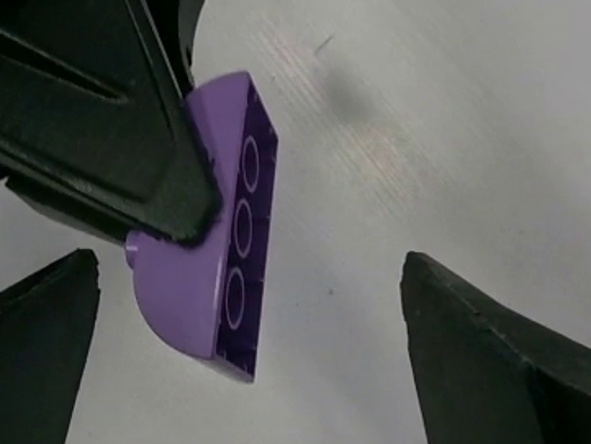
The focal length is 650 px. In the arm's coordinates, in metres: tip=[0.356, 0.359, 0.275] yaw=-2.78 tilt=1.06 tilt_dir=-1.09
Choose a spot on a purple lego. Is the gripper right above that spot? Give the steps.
Purple lego: at (200, 295)
Where the gripper would land: (247, 266)
Gap right in the picture ~ -0.002 m
Gap up in the picture ~ -0.007 m
Picture right, in the arm's axes = (cos(yaw), sin(yaw)) = (cos(-2.78), sin(-2.78)) = (-0.935, -0.354)
Picture up, in the arm's axes = (-sin(yaw), cos(yaw)) = (0.354, -0.935)
Move = gap right * picture right + gap up * picture up = -0.002 * (-0.935, -0.354) + (-0.007) * (0.354, -0.935) = (-0.001, 0.007) m
Target = tip + move = (0.356, 0.359) + (-0.001, 0.007) = (0.355, 0.366) m
Distance to move = sqrt((-0.001)**2 + 0.007**2) = 0.007 m
Lined up (within 0.02 m)? 0.007 < 0.02, so yes
